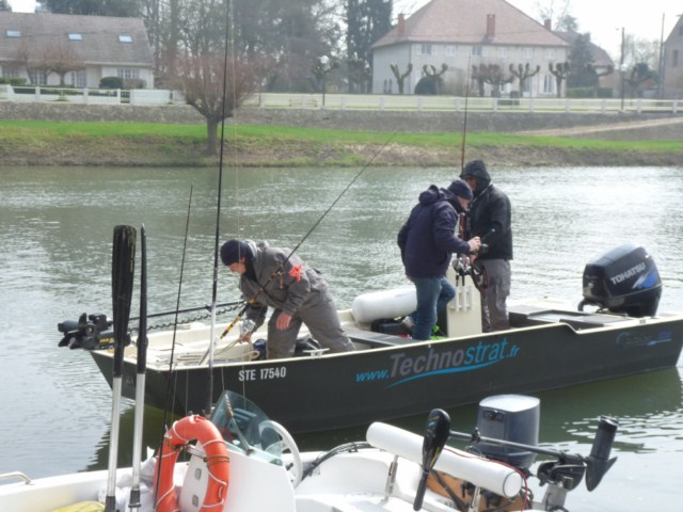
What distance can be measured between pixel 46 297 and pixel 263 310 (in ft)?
22.5

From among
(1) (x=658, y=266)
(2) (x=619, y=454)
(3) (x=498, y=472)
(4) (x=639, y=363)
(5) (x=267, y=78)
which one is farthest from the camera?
(5) (x=267, y=78)

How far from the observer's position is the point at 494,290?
10.7 meters

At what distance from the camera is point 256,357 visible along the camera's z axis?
9.45 m

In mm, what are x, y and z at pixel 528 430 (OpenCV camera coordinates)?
(983, 916, 6098)

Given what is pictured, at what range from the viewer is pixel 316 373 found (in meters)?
8.86

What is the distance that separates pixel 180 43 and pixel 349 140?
22.3 m

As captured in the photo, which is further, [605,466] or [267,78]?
[267,78]

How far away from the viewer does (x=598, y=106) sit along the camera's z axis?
57281mm

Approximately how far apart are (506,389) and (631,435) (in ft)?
3.78

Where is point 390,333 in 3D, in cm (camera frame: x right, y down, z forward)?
(44, 70, 1054)

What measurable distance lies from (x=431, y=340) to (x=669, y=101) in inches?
2069

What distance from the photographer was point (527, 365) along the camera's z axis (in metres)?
10.3

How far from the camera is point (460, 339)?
9539 millimetres

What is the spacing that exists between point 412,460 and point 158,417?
13.7ft

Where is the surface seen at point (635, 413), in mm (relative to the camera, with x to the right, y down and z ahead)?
(2604, 1394, 10289)

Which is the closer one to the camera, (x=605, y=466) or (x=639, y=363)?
(x=605, y=466)

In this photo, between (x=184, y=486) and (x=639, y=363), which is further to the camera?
(x=639, y=363)

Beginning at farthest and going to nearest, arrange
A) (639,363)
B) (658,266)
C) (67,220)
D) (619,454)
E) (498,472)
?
1. (67,220)
2. (658,266)
3. (639,363)
4. (619,454)
5. (498,472)

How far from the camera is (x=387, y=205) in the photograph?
28.2 m

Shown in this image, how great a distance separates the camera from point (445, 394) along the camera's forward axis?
384 inches

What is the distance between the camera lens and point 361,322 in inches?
416

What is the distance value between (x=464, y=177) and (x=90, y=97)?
39.0 m
